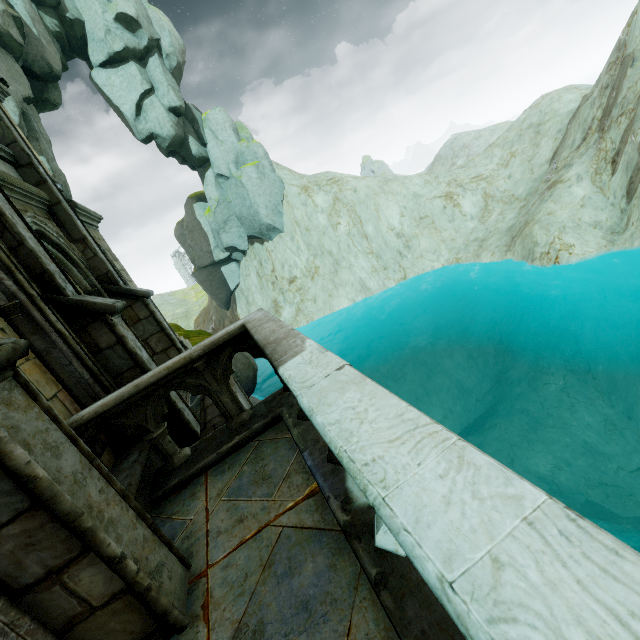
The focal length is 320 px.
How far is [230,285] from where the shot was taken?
3344 cm

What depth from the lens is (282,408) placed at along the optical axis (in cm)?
453

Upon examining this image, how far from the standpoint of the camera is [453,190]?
25516 mm

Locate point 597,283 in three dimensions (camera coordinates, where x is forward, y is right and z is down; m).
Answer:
(15.05, 13.05, -1.72)

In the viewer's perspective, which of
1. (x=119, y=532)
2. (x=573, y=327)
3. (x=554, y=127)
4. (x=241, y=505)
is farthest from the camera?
(x=554, y=127)

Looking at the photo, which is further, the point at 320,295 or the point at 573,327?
the point at 320,295

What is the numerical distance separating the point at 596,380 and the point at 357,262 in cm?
1727

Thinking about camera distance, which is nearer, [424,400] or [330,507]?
[330,507]

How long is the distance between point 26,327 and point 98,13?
27623mm

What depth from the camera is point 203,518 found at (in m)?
3.46

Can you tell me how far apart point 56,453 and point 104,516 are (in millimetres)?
578

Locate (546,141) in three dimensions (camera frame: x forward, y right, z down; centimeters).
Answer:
(2198, 1556, -1226)

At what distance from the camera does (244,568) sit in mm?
2689

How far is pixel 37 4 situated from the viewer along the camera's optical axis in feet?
62.0

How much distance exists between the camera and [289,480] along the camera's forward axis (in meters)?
3.37

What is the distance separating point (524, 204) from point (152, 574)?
25591mm

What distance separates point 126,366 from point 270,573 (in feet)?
12.4

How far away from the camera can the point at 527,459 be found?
14336 millimetres

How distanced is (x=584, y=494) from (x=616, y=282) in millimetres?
9394

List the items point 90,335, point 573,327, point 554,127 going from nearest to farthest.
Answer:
point 90,335
point 573,327
point 554,127

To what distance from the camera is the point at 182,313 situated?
49438mm

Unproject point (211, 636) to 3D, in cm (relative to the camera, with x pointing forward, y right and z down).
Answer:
(232, -79, 229)

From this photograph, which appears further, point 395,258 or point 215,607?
point 395,258
